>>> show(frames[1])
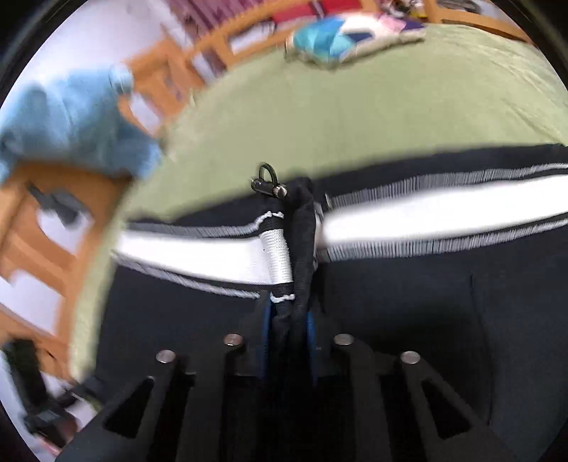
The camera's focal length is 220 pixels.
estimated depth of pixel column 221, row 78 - 29.4 inches
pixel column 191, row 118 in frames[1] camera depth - 24.4 inches
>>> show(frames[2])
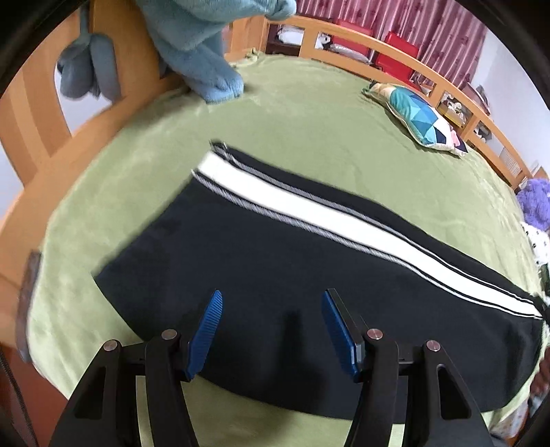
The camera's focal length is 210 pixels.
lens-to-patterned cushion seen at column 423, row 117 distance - 16.5 inches
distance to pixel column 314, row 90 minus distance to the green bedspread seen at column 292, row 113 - 4.8 inches
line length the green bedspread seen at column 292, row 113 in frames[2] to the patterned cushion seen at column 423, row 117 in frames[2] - 16.0 inches
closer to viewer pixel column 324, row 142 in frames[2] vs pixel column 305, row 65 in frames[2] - pixel column 324, row 142 in frames[2]
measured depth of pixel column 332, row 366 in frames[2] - 5.8 inches
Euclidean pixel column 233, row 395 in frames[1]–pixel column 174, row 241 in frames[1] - 6.7 inches
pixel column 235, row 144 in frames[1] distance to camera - 12.3 inches
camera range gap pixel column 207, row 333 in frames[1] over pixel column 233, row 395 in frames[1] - 3.3 inches
